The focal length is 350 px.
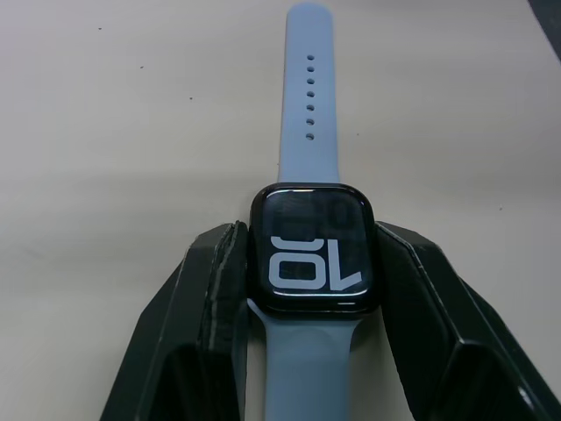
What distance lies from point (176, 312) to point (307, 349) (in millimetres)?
38

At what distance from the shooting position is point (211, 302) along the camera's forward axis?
0.207ft

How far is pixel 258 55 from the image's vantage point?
0.132 m

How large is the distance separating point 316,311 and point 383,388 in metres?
0.030

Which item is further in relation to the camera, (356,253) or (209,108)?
(209,108)

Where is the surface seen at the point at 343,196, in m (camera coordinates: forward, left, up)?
(0.095, -0.018, 0.003)

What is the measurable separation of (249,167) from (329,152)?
2.7 centimetres

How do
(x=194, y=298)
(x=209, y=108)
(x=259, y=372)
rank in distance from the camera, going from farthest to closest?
(x=209, y=108) > (x=259, y=372) > (x=194, y=298)

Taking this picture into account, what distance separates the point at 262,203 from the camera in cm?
9.4

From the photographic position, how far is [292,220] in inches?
3.62

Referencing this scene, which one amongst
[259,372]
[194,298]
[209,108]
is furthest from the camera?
[209,108]

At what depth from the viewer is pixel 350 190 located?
9.6 cm

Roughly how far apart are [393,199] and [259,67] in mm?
70

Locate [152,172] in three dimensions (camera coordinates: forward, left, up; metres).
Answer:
(0.105, 0.039, 0.011)

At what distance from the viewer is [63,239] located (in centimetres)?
9.4

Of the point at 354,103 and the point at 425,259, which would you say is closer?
the point at 425,259

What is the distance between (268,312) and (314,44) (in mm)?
109

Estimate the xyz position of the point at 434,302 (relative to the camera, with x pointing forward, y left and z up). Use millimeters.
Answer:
(62, -28, -17)

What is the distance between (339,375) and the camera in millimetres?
81

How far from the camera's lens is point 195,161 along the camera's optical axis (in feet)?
0.356

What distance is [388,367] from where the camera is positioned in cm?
9.2

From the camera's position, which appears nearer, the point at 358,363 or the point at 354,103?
the point at 358,363
